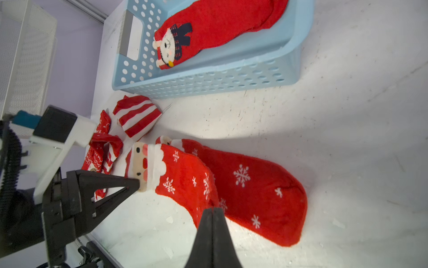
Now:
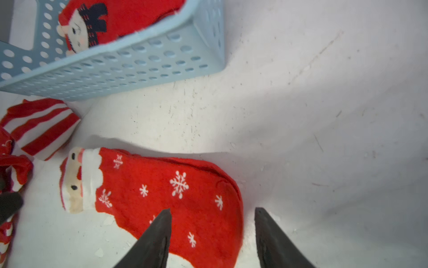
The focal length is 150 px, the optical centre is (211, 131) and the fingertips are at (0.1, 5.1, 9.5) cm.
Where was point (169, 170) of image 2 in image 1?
[233, 164]
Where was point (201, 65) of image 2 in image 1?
[278, 79]
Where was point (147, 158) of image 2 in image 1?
[216, 151]
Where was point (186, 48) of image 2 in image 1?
[273, 68]
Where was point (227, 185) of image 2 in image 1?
[290, 184]
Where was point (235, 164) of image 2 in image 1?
[301, 169]
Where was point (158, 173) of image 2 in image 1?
[223, 165]
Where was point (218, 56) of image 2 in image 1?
[296, 72]
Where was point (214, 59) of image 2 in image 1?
[293, 75]
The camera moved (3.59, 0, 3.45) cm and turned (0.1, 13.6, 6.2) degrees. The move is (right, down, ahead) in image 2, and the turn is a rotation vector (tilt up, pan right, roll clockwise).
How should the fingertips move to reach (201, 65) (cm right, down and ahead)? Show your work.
Same point in image 1: (278, 79)
Lens distortion: small
Without the rotation = (278, 79) rotated by (-0.1, -13.6, -6.2) degrees = (233, 78)
Shift in x = 233 − 201 = 32 px
Pixels from centre = 233 − 211 = 22 px
Depth = (focal length × move right − pixels from centre × move ahead) / shift = (150 × 3.59 − 22 × 3.45) / 32 = (538.5 − 75.9) / 32 = 462.6 / 32 = 14.5 cm
Right of the camera ≈ -0.9 cm
Down from the camera ≈ -5.8 cm
From the fingertips = (right, down, depth) − fingertips = (-0.9, -5.8, 14.5) − (0.1, 5.1, 9.5) = (-1.0, -10.9, 5.0) cm
Between the fingers? no
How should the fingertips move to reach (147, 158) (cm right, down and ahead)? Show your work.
Same point in image 1: (216, 151)
Lens distortion: small
Without the rotation = (216, 151) rotated by (-0.1, -13.6, -6.2) degrees = (182, 153)
Shift in x = 182 − 147 = 35 px
Pixels from centre = 182 − 211 = -29 px
Depth = (focal length × move right − pixels from centre × move ahead) / shift = (150 × 3.59 − (-29) × 3.45) / 35 = (538.5 − (-100.05)) / 35 = 638.55 / 35 = 18.2 cm
Right of the camera ≈ -7.7 cm
Down from the camera ≈ 3.0 cm
From the fingertips = (right, down, depth) − fingertips = (-7.7, 3.0, 18.2) − (0.1, 5.1, 9.5) = (-7.8, -2.1, 8.7) cm
Between the fingers? no
